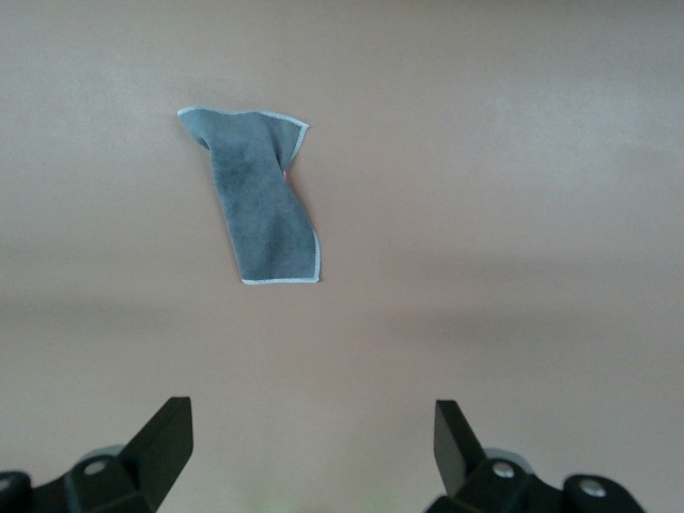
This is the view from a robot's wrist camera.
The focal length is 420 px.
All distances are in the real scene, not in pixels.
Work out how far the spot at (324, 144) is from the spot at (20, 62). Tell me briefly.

My estimate is 0.386 metres.

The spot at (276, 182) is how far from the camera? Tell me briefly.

About 0.531 metres from the camera.

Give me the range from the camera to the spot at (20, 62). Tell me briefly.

Maybe 0.507 metres.

